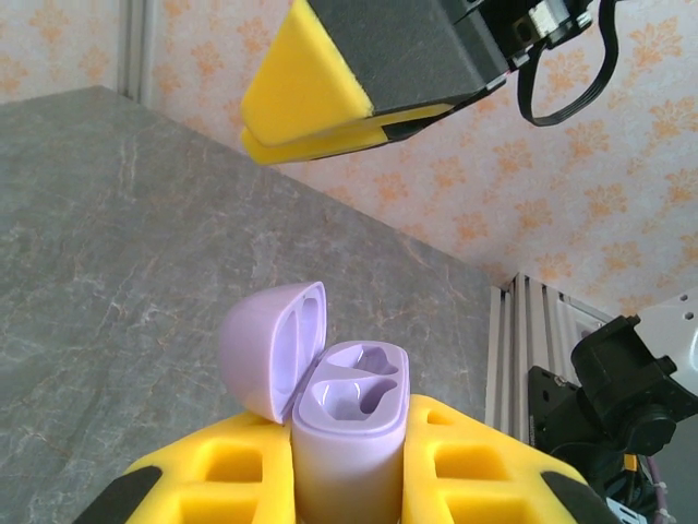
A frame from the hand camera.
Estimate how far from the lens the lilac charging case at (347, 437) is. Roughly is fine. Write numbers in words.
seven centimetres
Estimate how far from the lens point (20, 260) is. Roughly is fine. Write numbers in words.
thirty-eight centimetres
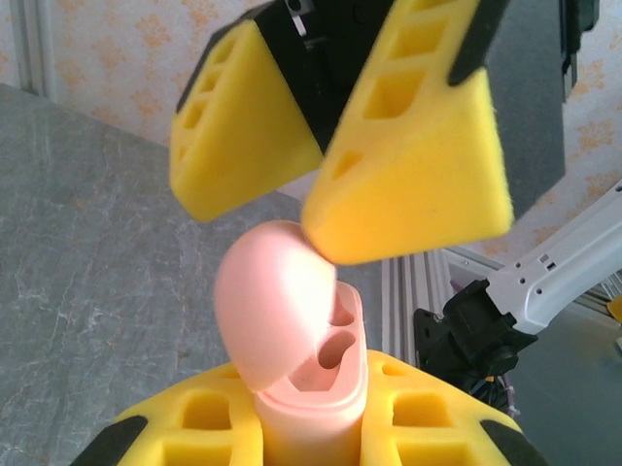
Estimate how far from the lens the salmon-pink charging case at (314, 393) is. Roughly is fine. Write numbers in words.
six centimetres
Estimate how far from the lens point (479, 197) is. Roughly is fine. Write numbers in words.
seven centimetres
